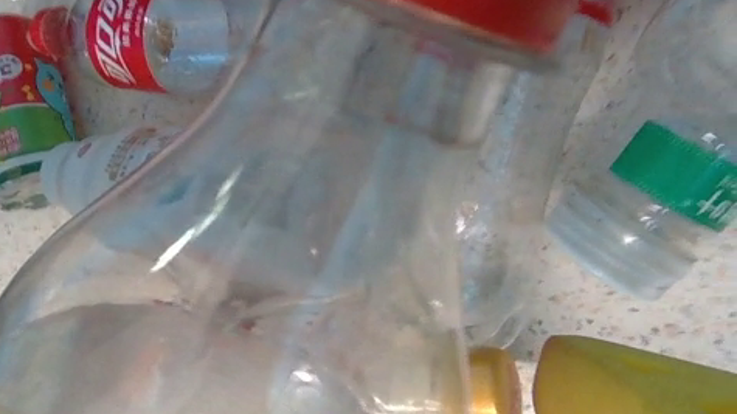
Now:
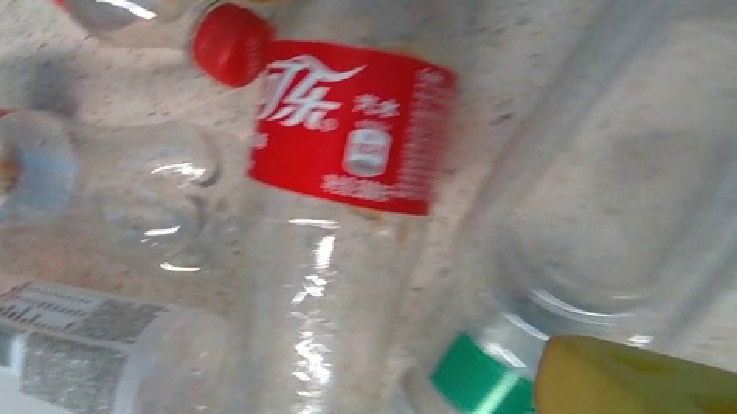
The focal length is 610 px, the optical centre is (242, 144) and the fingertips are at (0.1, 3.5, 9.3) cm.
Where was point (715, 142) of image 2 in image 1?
out of view
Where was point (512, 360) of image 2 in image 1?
[710, 140]
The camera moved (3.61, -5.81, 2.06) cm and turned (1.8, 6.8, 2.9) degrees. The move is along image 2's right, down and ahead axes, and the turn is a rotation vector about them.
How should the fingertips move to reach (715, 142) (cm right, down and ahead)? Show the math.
Match in image 1: out of view, so can't triangulate
Depth ≈ 17.6 cm
Right of the camera ≈ 13.9 cm
Down from the camera ≈ -0.1 cm
From the fingertips = (right, down, depth) - fingertips = (13.9, -0.1, 17.6) - (0.1, 3.5, 9.3) = (13.8, -3.6, 8.3) cm
Between the fingers? no
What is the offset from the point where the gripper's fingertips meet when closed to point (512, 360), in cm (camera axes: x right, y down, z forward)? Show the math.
Match in image 1: (710, 140)
Lens distortion: small
With the camera's turn undone = (710, 140) rotated by (-1.8, -6.8, -2.9) degrees = (604, 139)
Disparity in y = 139 - 360 = -221 px
Pixels from centre = 139 - 144 = -5 px
Depth = (focal length * move down - pixels from centre * move ahead) / disparity = (610 * (-5.81) - (-5) * 2.06) / (-221) = (-3544.1 - (-10.3)) / (-221) = -3533.8 / (-221) = 16.0 cm
Right of the camera = (x - centre x) * depth / focal length = (512 - 242) * 16.0 / 610 = 7.1 cm
Down from the camera = (y - centre y) * depth / focal length = (360 - 144) * 16.0 / 610 = 5.7 cm
From the fingertips = (right, down, depth) - fingertips = (7.1, 5.7, 16.0) - (0.1, 3.5, 9.3) = (7.0, 2.2, 6.7) cm
Between the fingers? no
